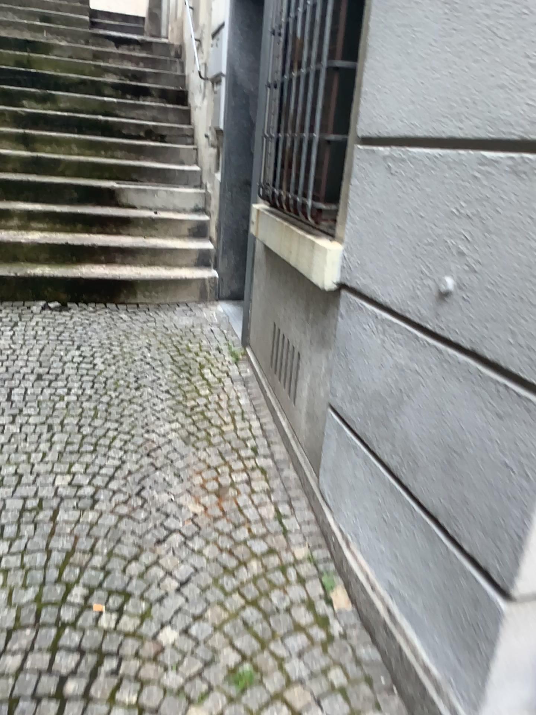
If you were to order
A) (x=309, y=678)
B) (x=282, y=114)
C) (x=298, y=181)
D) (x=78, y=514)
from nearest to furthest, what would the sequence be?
(x=309, y=678) < (x=78, y=514) < (x=298, y=181) < (x=282, y=114)

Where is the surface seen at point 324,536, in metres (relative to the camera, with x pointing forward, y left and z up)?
(1.92, -0.18, -0.60)

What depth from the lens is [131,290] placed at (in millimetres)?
4172

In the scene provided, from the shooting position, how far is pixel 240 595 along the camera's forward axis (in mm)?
1687

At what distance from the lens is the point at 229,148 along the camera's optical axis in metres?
4.17

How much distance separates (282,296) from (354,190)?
896 millimetres

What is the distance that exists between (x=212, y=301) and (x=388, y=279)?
9.10 feet

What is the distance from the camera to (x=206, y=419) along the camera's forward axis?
2600mm

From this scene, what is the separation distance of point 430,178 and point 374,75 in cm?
40

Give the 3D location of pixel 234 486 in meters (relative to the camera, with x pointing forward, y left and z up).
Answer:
(2.15, 0.12, -0.49)

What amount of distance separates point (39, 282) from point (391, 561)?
10.5ft

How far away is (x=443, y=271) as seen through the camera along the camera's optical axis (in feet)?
4.24

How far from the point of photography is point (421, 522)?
1384 millimetres

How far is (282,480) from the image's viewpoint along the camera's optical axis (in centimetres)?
219

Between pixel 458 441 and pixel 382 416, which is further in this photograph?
pixel 382 416

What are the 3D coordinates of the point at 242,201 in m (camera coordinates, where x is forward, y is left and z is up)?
(4.04, 0.16, 1.01)

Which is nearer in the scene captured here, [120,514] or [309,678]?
[309,678]

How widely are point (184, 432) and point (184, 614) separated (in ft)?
3.13

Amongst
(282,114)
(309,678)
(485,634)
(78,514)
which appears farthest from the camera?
(282,114)

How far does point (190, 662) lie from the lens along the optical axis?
1470 millimetres

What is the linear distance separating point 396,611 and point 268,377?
138 cm

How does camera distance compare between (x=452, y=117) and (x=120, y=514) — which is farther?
(x=120, y=514)

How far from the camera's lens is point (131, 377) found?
2.91 m
